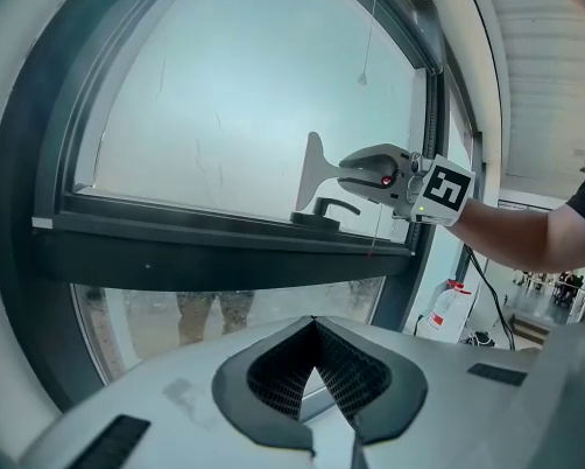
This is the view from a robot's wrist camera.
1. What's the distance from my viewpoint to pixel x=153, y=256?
19cm.
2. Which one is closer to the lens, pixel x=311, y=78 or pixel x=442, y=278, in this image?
Pixel x=311, y=78.
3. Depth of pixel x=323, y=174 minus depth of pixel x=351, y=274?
-9cm.
